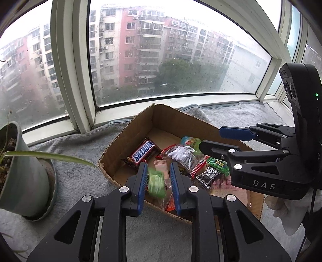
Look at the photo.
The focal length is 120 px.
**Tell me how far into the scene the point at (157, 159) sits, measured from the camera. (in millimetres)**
roughly 218 mm

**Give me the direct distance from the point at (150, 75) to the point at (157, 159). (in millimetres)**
roughly 194 mm

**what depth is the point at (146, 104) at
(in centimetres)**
roughly 31.3 cm

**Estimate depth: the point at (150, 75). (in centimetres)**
roughly 27.1 cm

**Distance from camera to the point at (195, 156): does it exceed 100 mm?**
yes

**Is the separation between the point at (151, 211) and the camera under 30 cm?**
yes

